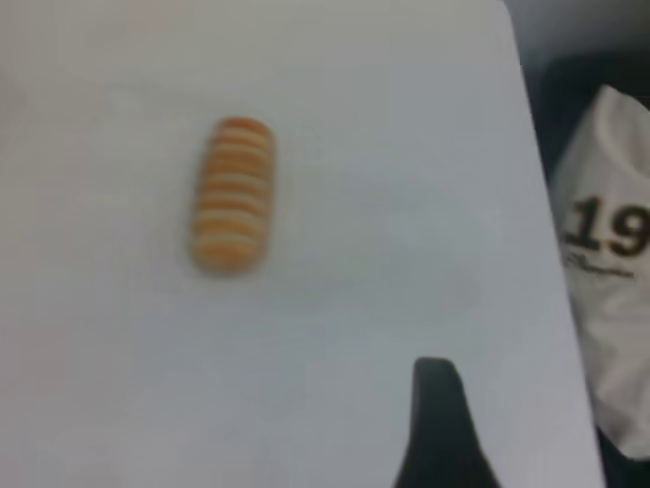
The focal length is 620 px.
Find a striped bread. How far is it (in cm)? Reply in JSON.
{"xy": [234, 197], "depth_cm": 49.2}
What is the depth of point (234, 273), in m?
0.50
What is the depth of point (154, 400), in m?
0.45
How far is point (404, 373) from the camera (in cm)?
48.2
